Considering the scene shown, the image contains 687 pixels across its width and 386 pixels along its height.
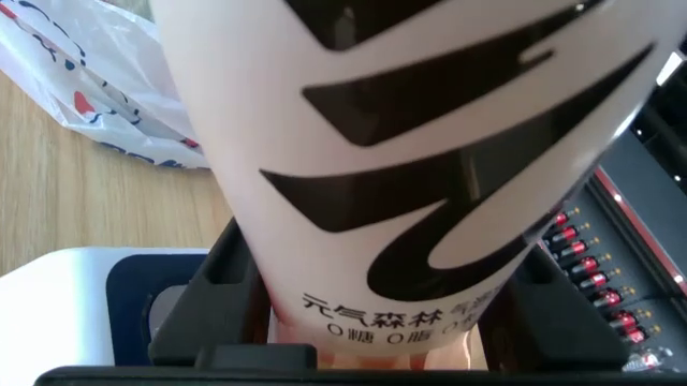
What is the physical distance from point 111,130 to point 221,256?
151mm

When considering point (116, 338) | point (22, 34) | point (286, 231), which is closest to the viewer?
point (286, 231)

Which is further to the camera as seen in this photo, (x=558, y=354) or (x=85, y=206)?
(x=85, y=206)

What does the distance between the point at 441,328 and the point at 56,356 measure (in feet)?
0.318

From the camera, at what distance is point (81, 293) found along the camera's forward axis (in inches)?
3.90

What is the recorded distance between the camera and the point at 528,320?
2.85 inches

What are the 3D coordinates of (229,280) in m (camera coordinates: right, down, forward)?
(-0.027, 0.021, 0.085)

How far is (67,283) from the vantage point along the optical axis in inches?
3.84

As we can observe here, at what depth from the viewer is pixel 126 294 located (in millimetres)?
112

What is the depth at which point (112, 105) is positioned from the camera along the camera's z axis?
0.635 ft

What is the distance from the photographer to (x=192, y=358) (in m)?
0.066

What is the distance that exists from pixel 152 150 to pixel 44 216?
0.232 ft

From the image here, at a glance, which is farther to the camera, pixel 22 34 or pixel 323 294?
pixel 22 34

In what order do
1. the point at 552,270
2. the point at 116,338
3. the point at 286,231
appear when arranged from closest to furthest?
the point at 286,231
the point at 552,270
the point at 116,338

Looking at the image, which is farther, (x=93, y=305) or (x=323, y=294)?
(x=93, y=305)

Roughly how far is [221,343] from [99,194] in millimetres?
159

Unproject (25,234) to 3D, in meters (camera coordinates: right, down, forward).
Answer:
(-0.135, 0.017, 0.149)

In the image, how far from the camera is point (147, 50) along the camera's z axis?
191 mm

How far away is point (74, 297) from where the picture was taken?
0.097 meters

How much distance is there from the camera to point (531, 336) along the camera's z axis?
0.070 metres

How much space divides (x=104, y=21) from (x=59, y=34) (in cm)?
2.1

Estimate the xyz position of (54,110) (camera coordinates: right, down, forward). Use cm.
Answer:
(-14.7, -4.3, 17.8)

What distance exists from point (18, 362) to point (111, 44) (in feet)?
0.510
